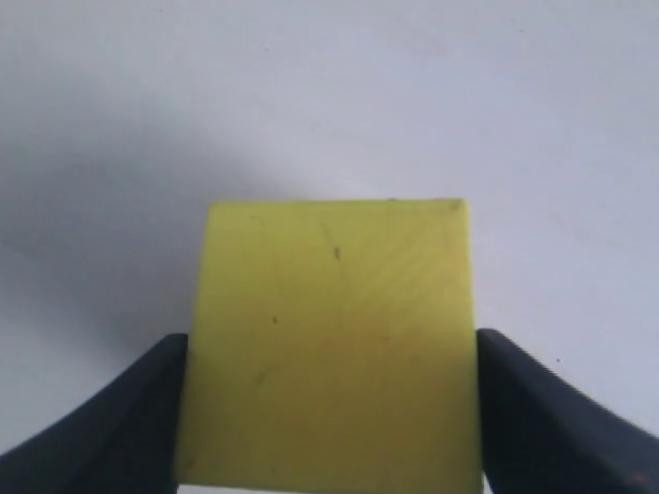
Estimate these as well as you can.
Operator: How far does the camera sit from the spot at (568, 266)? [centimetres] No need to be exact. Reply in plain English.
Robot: The spot at (568, 266) sits about 19 cm away.
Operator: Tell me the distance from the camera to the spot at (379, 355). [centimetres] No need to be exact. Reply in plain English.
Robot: Somewhere near 10 cm.
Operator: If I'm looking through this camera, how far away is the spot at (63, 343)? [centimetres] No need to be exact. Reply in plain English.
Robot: It's 17 cm away.
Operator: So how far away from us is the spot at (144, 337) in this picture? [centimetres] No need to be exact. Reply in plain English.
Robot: 17 cm from the camera.
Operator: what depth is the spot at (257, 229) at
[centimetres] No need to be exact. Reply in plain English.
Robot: Somewhere near 12 cm.
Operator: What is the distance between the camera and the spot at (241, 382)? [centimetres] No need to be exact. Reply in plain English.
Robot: Close to 11 cm.
